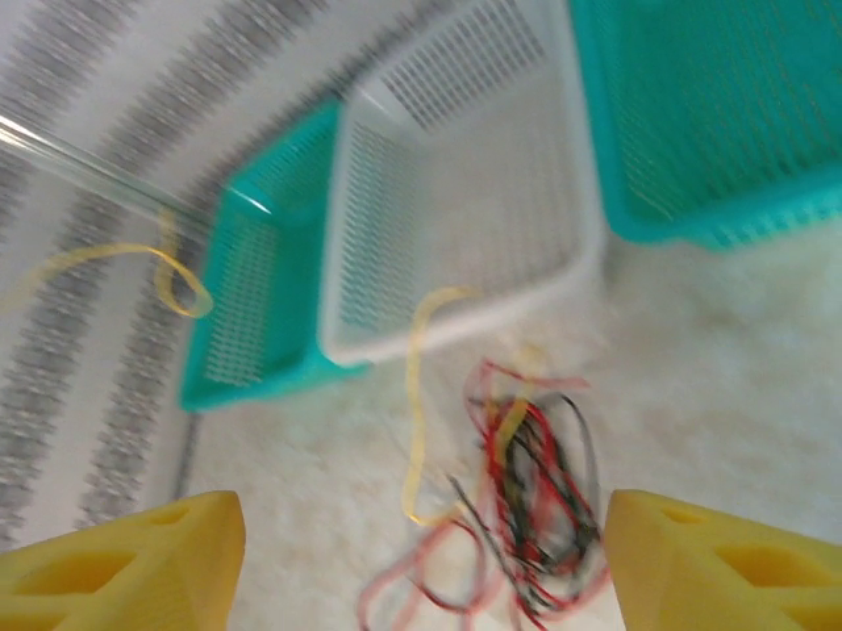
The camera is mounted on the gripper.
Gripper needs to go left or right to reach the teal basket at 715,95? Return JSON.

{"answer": "right"}

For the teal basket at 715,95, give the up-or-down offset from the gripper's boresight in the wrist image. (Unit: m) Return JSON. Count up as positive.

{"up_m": 0.057}

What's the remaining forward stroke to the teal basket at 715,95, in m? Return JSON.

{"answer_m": 0.374}

